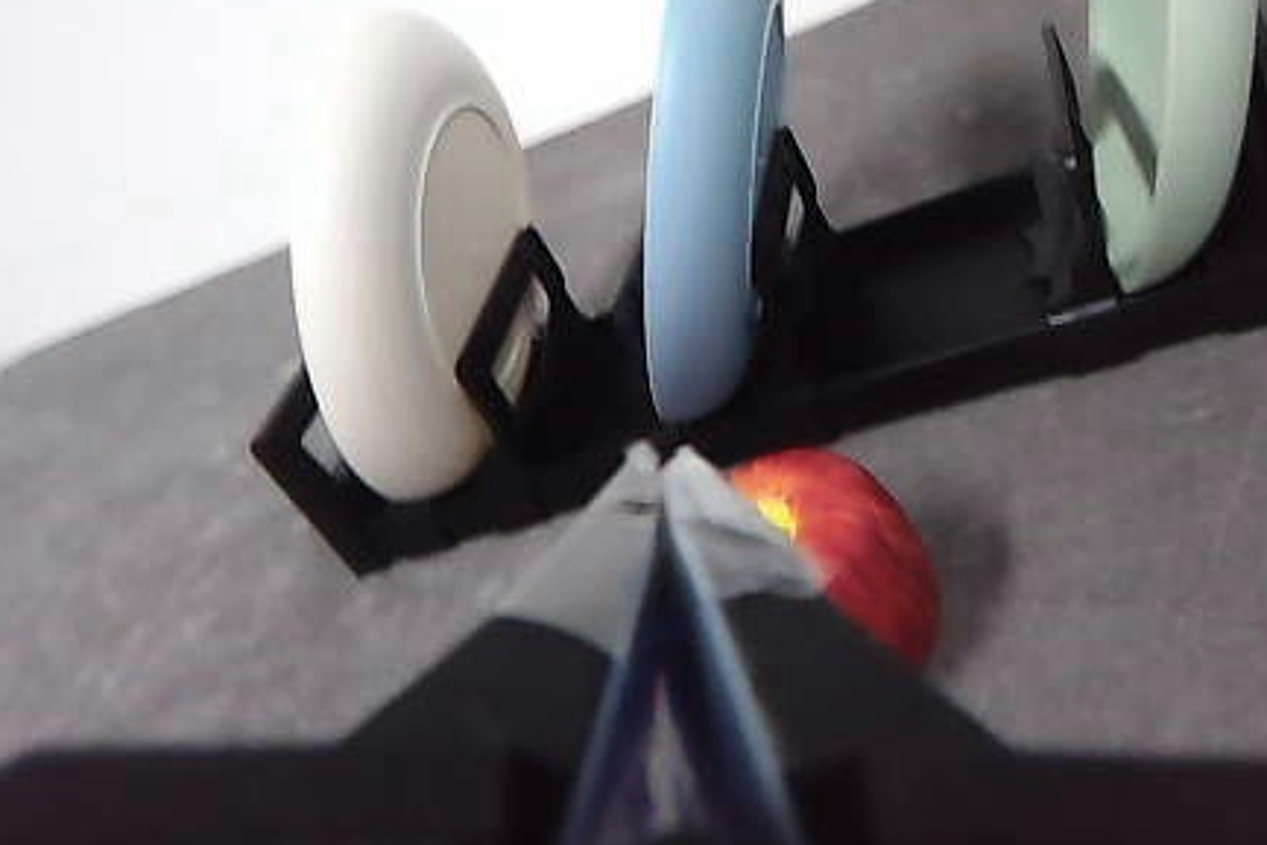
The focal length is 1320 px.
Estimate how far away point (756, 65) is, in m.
0.419
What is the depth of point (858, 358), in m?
0.500
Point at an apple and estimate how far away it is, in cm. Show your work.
Location: (852, 551)
Endpoints: (781, 454), (938, 635)
Span in the image = sqrt((938 - 781)^2 + (635 - 454)^2) = 240 px
Physical span ≈ 6.4 cm
Distance = focal length * physical span / span in the image = 1320 * 6.4 / 240 = 35.2 cm
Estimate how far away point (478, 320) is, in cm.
52.3
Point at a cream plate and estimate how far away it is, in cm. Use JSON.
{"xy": [402, 258], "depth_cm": 46.0}
